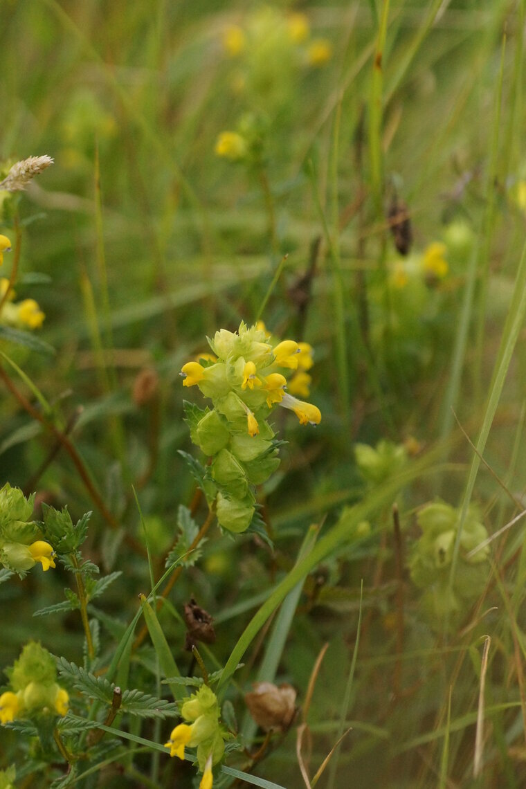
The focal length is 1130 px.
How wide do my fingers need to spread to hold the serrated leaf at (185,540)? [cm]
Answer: 0.8
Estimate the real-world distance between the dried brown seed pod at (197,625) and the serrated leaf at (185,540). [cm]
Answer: 2.4
